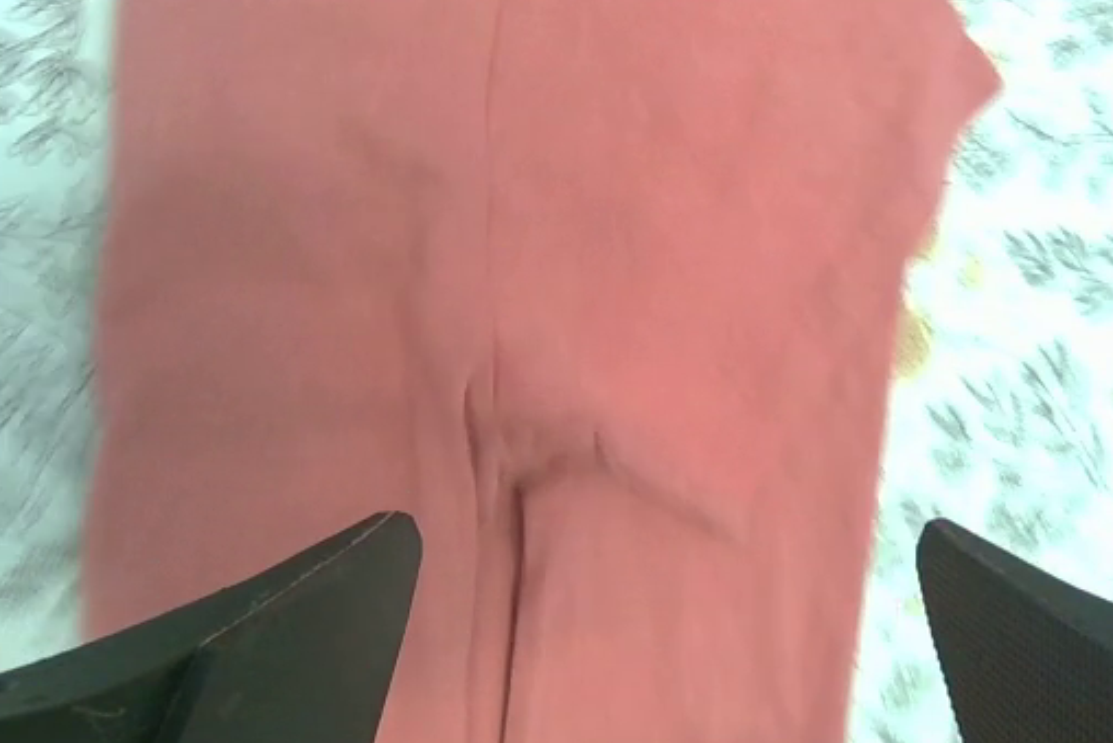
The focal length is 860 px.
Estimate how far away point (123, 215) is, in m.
0.204
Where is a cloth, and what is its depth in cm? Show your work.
Position in the image: (522, 209)
Opposite edges: (100, 394), (879, 437)
Apparent size = sqrt((879 - 100)^2 + (437 - 394)^2) = 780 px
Actual size: about 23.4 cm
Distance = focal length * actual size / apparent size = 860 * 23.4 / 780 = 25.8 cm
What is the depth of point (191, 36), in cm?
20.4
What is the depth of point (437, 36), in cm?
22.6
